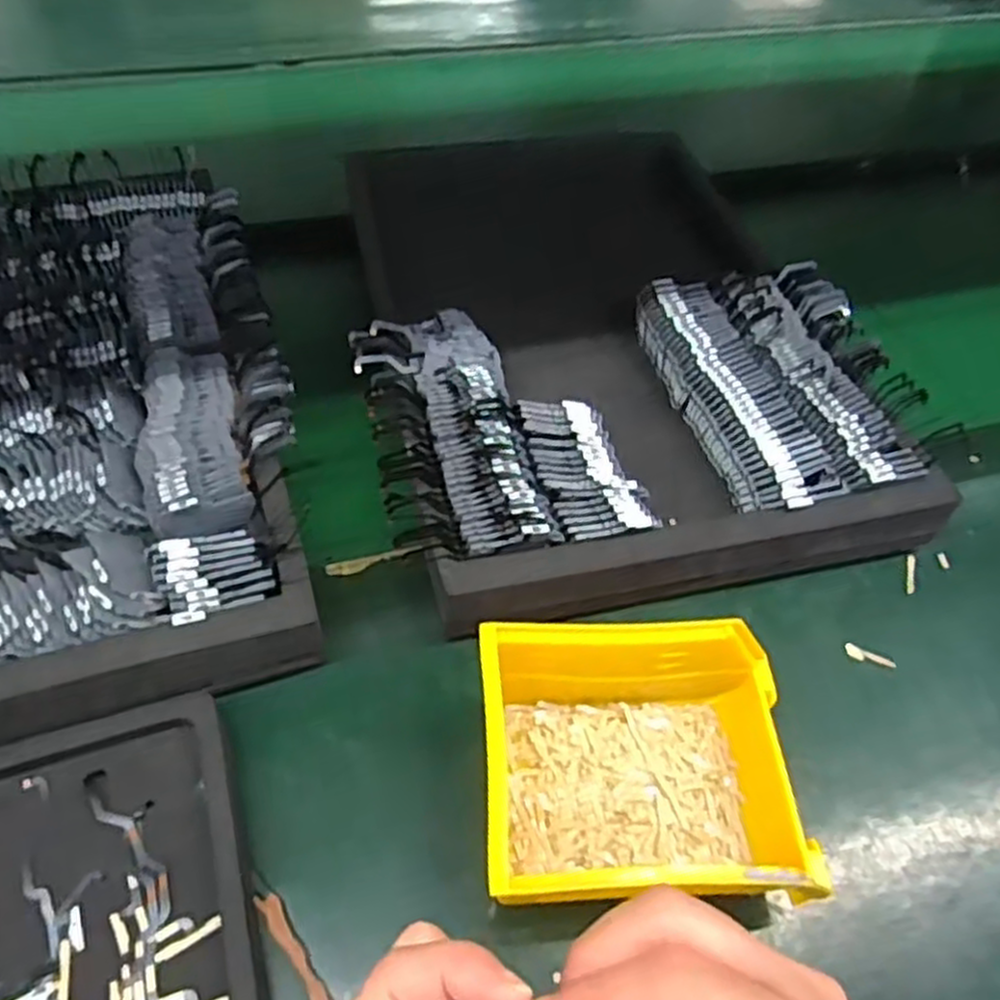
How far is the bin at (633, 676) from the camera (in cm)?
33.3
